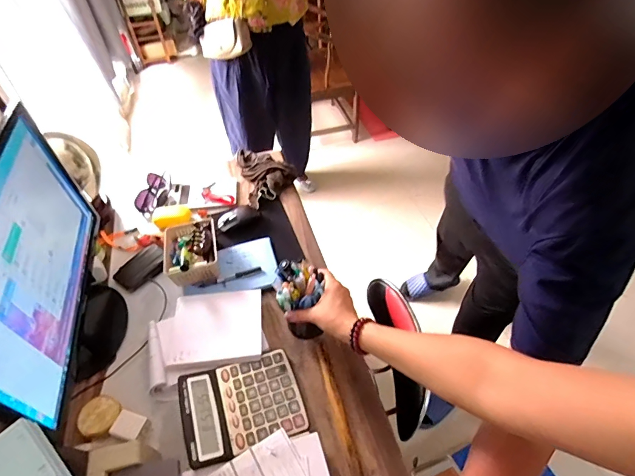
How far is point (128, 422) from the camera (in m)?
0.643
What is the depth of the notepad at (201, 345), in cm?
75.9
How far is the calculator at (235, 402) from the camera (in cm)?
66.8
